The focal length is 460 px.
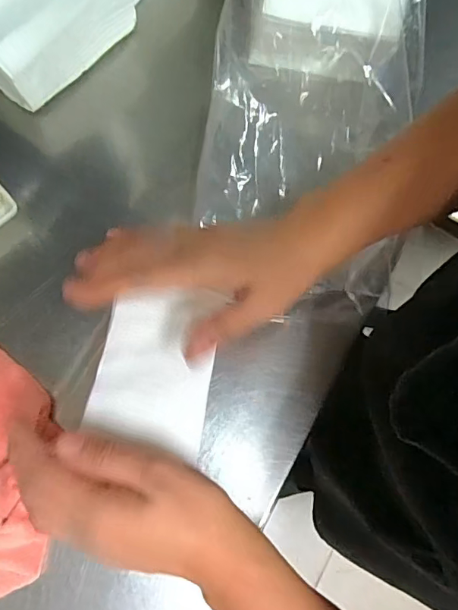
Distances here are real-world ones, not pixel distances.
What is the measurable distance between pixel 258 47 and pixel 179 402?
35.9 cm

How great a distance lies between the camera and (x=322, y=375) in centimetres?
40.3

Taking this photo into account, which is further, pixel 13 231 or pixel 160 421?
pixel 13 231

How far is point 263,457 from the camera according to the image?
15.06 inches

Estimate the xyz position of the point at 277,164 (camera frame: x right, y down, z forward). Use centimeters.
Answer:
(4.4, -12.9, 42.1)

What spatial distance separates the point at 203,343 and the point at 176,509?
92 mm

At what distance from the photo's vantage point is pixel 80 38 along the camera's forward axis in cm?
43.3

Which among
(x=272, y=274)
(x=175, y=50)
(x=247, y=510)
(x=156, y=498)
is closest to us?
(x=156, y=498)

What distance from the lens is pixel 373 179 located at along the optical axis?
1.007 feet

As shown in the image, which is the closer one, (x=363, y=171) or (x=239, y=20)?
(x=363, y=171)

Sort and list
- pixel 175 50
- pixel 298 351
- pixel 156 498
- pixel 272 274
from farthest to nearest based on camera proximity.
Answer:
1. pixel 175 50
2. pixel 298 351
3. pixel 272 274
4. pixel 156 498

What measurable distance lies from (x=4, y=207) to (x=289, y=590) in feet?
1.224

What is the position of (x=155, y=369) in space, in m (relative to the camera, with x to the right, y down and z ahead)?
(-0.052, 0.045, 0.321)

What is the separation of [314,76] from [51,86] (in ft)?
0.884

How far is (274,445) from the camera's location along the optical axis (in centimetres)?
38.5

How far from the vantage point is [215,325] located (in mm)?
277

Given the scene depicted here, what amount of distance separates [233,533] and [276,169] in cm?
30.3

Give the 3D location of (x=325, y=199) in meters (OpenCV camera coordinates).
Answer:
(0.065, -0.071, 0.309)

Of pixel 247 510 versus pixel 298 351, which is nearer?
pixel 247 510

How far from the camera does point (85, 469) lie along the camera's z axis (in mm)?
258

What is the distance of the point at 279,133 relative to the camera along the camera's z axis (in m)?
0.417

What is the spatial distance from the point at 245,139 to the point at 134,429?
0.264 metres

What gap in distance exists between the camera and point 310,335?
40.6cm
